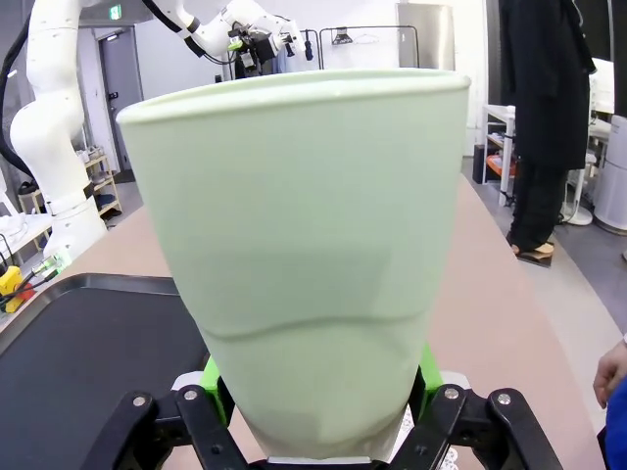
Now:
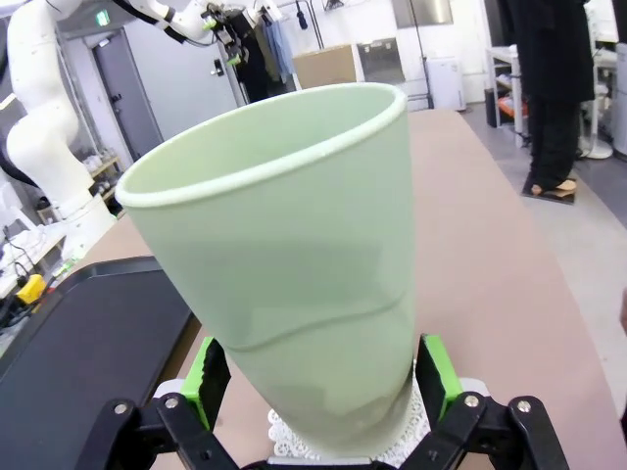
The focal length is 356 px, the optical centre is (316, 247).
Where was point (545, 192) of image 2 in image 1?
[522, 253]
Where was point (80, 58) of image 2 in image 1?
[86, 48]
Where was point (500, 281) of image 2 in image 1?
[506, 350]
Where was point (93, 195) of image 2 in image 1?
[87, 197]
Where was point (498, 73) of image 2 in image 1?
[490, 131]
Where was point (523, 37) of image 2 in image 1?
[524, 97]
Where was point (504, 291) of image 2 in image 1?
[509, 360]
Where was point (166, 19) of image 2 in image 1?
[189, 29]
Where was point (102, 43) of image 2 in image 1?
[110, 37]
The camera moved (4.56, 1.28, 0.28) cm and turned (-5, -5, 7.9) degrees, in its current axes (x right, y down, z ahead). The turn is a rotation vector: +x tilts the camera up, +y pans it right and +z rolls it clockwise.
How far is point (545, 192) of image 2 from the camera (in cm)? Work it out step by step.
Same point in image 1: (522, 253)
Lens distortion: too large to triangulate
Estimated depth ≈ 177.4 cm
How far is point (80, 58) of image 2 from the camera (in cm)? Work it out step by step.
Same point in image 1: (86, 48)
Lens distortion: too large to triangulate
Estimated depth ≈ 338.1 cm
